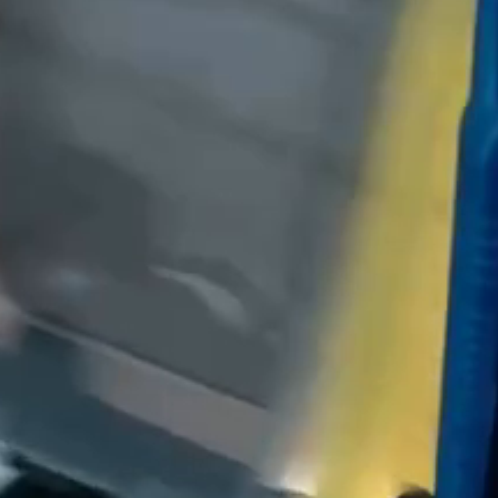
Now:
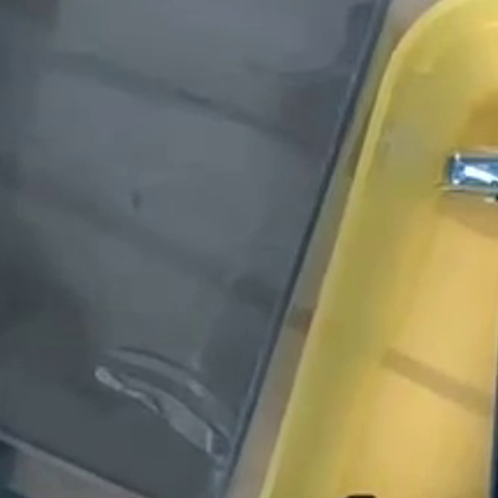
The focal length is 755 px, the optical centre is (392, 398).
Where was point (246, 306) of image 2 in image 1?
[308, 182]
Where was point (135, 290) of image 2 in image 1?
[192, 174]
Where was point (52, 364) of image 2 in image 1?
[116, 261]
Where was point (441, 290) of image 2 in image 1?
out of view
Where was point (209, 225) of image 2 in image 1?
[264, 95]
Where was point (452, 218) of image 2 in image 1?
out of view
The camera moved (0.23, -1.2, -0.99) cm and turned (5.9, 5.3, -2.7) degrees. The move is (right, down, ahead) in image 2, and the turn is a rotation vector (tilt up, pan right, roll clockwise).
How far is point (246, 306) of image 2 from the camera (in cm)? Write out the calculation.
Match in image 1: (308, 182)
Lens distortion: small
Without the rotation = (308, 182) rotated by (-5.9, -5.3, 2.7) degrees = (248, 256)
Parallax in y = 256 - 306 = -50 px
Pixels from centre = 256 - 398 = -142 px
Depth = (focal length * move down - pixels from centre * move ahead) / parallax = (755 * (-1.2) - (-142) * (-0.99)) / (-50) = (-906 - 140.58) / (-50) = -1046.58 / (-50) = 20.9 cm
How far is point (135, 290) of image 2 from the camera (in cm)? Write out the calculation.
Match in image 1: (192, 174)
Lens distortion: small
Without the rotation = (192, 174) rotated by (-5.9, -5.3, 2.7) degrees = (131, 241)
Parallax in y = 241 - 290 = -49 px
Pixels from centre = 241 - 398 = -157 px
Depth = (focal length * move down - pixels from centre * move ahead) / parallax = (755 * (-1.2) - (-157) * (-0.99)) / (-49) = (-906 - 155.43) / (-49) = -1061.43 / (-49) = 21.7 cm
